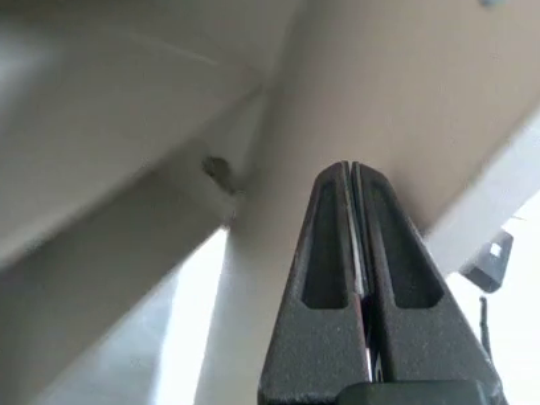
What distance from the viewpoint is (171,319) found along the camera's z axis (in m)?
0.747

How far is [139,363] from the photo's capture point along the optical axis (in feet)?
2.325

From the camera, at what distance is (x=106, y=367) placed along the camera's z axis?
2.233 ft

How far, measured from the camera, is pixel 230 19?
1.553 feet

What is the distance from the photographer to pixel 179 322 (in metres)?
0.752
